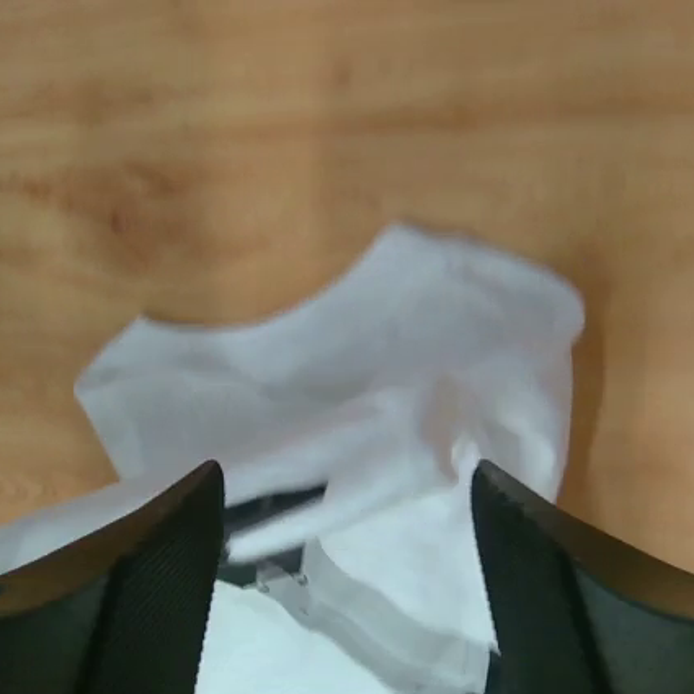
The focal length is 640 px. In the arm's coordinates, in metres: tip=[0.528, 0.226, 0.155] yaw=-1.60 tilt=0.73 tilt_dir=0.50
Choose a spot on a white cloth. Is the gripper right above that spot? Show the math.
White cloth: at (423, 366)
Going straight down, the gripper lands at: (463, 381)
Error right in the picture ~ -0.023 m
Error up in the picture ~ -0.001 m
Picture right, in the arm's axes = (cos(yaw), sin(yaw)) = (cos(-1.60), sin(-1.60)) = (-0.029, -1.000)
Picture up, in the arm's axes = (-sin(yaw), cos(yaw)) = (1.000, -0.029)
Move = error right * picture right + error up * picture up = -0.023 * (-0.029, -1.000) + (-0.001) * (1.000, -0.029) = (0.000, 0.023) m
Goal = tip + move = (0.528, 0.226) + (0.000, 0.023) = (0.528, 0.249) m
Length of the move = sqrt(0.000**2 + 0.023**2) = 0.023 m
Lined up (within 0.02 m)? 0.023 >= 0.02, so no
